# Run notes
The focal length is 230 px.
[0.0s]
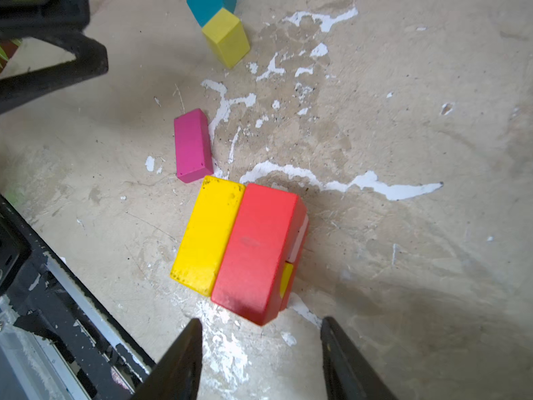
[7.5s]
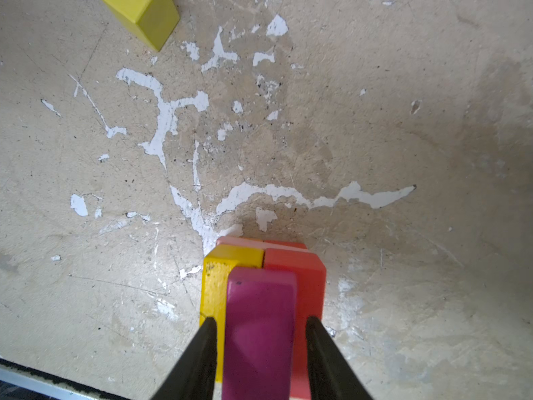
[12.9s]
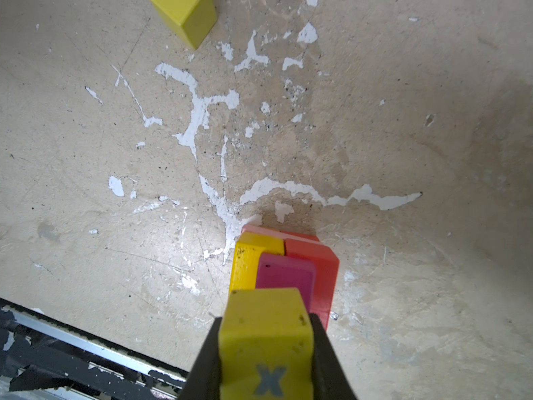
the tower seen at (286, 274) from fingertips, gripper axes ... Right 0.015 metres; up 0.005 metres; forward 0.026 metres.
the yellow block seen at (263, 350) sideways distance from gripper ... Right 0.002 metres.
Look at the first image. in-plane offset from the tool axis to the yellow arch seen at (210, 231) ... Left 0.025 metres; up 0.020 metres.
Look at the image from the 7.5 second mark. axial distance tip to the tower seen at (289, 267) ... 0.021 metres.
